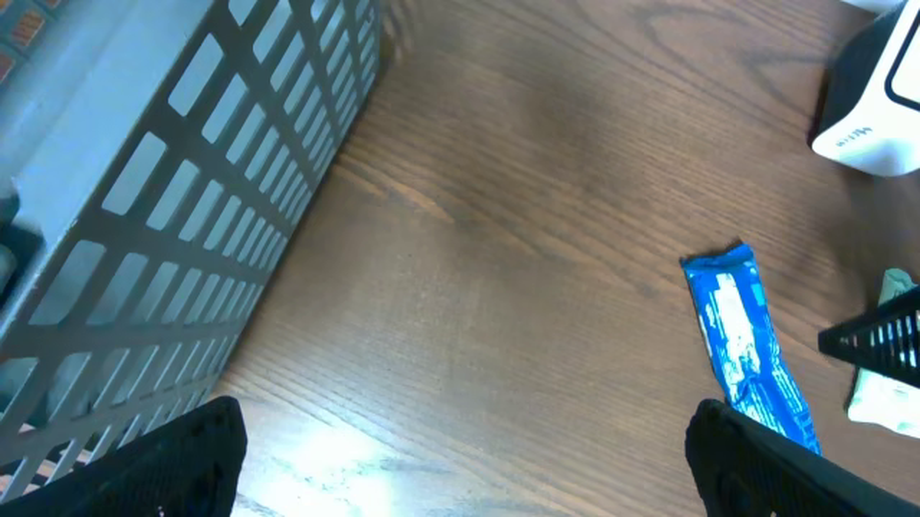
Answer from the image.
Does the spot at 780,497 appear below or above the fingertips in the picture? below
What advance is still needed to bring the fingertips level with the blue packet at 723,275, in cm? 27.0cm
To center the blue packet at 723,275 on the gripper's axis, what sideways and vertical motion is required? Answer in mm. right: 217mm and down: 109mm
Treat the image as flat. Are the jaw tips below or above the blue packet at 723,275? below
